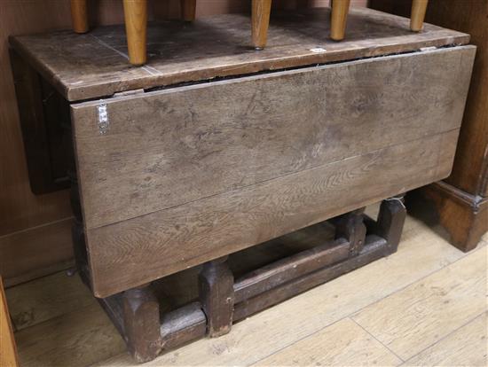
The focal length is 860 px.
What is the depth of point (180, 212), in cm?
196.5
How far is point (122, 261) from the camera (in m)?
1.934
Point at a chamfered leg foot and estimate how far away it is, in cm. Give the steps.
Location: (217, 296)
Opposite edges: (216, 259), (219, 335)
Apparent span = √((219 - 216)² + (335 - 259)²) = 76 px
Real span ≈ 19.4 cm
Depth = focal length × real span / apparent span = 860 × 19.4 / 76 = 219.5 cm
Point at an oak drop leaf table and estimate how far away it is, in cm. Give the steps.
Location: (244, 158)
Opposite edges: (74, 207), (468, 87)
Apparent span = √((468 - 74)² + (207 - 87)²) = 412 px
Real span ≈ 100.1 cm
Depth = focal length × real span / apparent span = 860 × 100.1 / 412 = 208.9 cm
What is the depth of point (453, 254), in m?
2.664
